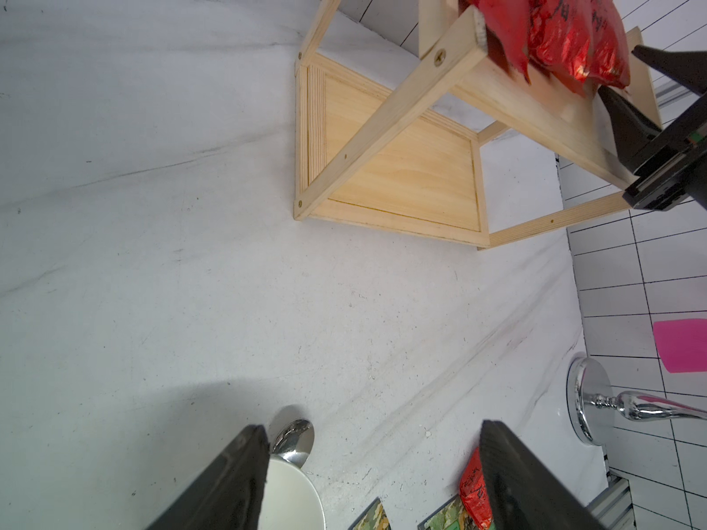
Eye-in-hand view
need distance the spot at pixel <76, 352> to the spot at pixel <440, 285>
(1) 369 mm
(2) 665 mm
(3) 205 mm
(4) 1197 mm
1
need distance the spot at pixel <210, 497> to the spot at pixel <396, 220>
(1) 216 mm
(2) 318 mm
2
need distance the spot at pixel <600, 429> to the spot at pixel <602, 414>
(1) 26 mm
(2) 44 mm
1
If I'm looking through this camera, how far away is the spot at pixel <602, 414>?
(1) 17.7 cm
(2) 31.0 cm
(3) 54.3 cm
3
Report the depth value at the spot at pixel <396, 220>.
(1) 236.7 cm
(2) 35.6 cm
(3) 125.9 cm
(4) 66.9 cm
2
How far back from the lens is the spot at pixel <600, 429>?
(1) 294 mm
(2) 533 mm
2
